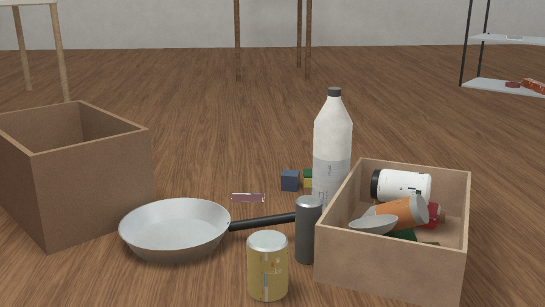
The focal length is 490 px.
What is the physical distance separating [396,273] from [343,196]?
243 millimetres

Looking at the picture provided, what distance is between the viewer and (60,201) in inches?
39.70

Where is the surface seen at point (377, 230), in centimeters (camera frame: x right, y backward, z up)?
(19.3, -89.9, -14.1)

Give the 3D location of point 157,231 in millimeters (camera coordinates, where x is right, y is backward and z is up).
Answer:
(-259, -1108, -176)

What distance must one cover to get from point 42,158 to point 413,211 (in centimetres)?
73.0

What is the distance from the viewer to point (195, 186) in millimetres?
1353

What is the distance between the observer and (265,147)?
165.8cm

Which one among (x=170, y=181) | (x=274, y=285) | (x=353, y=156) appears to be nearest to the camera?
(x=274, y=285)

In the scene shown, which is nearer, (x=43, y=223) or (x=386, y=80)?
(x=43, y=223)

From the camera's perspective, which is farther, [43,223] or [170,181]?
[170,181]

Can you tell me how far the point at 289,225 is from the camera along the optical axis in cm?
114.0

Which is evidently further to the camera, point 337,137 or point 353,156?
point 353,156

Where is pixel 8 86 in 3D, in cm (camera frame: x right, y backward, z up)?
(-138.2, -256.7, 35.2)

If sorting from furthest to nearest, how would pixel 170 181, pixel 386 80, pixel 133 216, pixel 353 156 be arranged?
pixel 386 80, pixel 353 156, pixel 170 181, pixel 133 216

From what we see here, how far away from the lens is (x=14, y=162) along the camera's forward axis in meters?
1.036

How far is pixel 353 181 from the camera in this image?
1.149m

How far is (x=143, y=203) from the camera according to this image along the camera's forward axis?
3.771 ft

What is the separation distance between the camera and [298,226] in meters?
0.963

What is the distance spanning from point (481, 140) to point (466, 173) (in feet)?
2.176

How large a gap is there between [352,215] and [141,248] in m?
0.503

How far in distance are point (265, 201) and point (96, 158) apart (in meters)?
0.433

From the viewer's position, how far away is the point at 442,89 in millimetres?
2474

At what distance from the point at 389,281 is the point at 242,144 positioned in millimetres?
911
